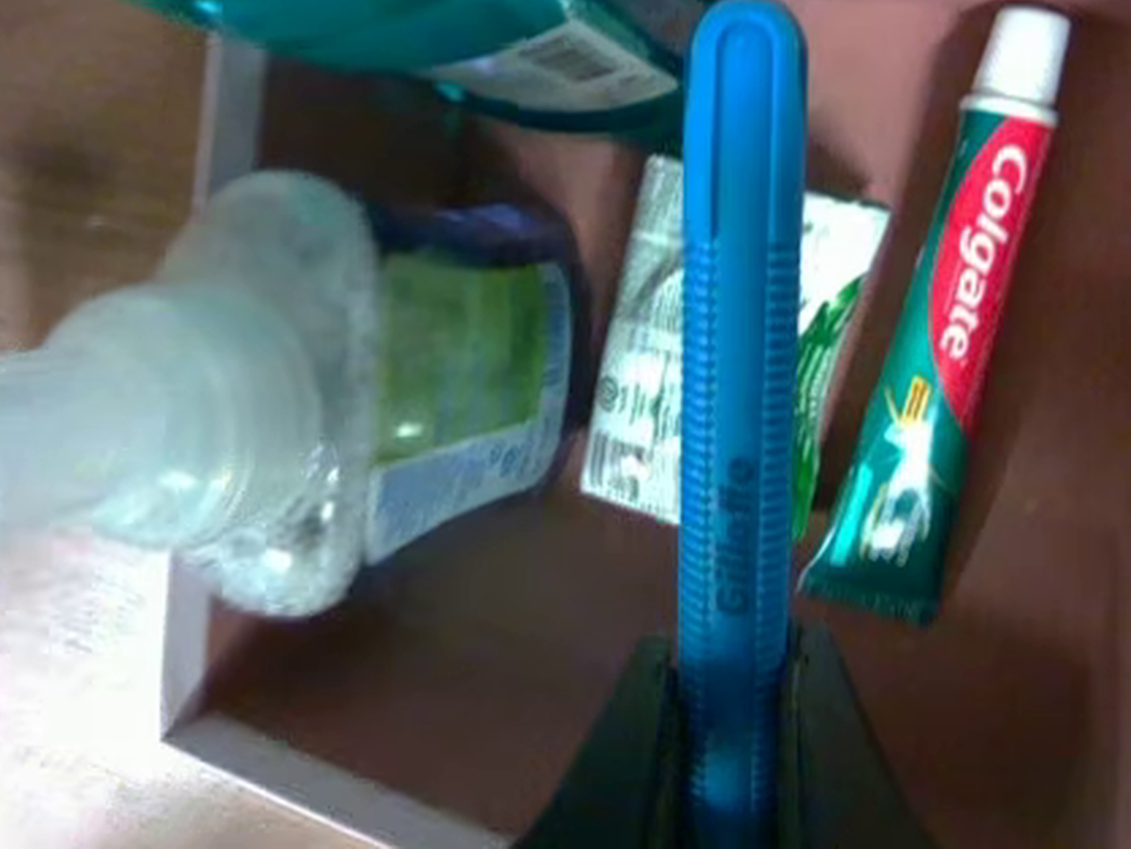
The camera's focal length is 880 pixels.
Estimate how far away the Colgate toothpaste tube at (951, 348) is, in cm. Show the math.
Physical size ≈ 14.3 cm
Edge pixels: (864, 606), (1064, 18)
Size in pixels = √((1064 - 864)² + (606 - 18)²) = 621 px
Distance = focal length × physical size / size in pixels = 880 × 14.3 / 621 = 20.3 cm
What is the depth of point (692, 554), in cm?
7.9
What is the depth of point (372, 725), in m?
0.211
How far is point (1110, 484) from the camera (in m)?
0.208
